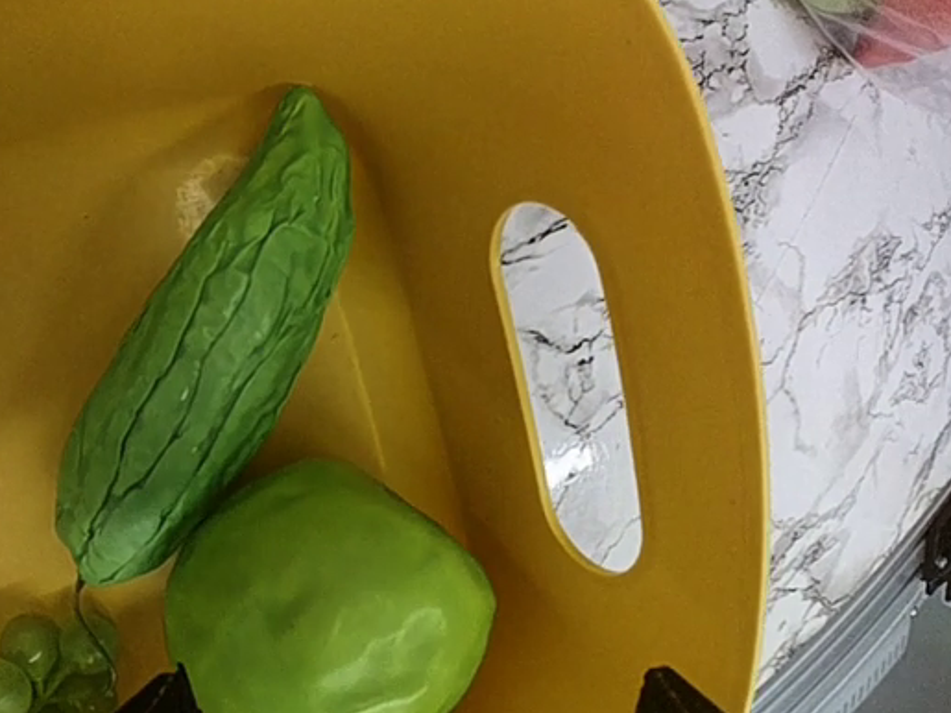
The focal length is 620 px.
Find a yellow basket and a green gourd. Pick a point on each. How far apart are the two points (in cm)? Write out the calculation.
Yellow basket: pixel (34, 100), depth ~ 11.4 cm
Green gourd: pixel (194, 390), depth ~ 12.8 cm
Offset in the image plane ~ 7.7 cm
Depth offset = 12.8 - 11.4 = 1.4 cm
Distance = sqrt(offset in the image plane**2 + depth offset**2) = sqrt(7.7**2 + 1.4**2) = 7.8 cm
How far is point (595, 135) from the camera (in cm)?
9.2
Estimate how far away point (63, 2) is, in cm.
8.3
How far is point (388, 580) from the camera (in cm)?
11.8
